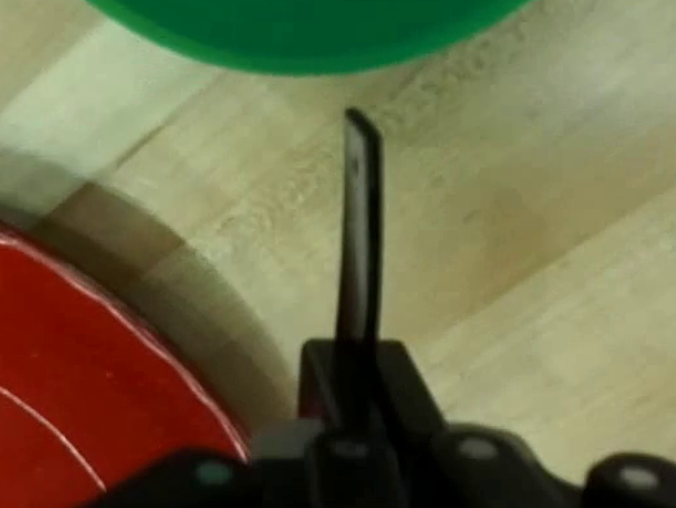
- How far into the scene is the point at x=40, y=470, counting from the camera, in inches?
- About 9.6 in.
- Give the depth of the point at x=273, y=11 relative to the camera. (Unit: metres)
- Roughly 0.186 m from the viewpoint.
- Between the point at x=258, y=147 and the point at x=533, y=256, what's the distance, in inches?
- Looks like 2.7 in.
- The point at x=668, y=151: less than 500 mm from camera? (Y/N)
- Y
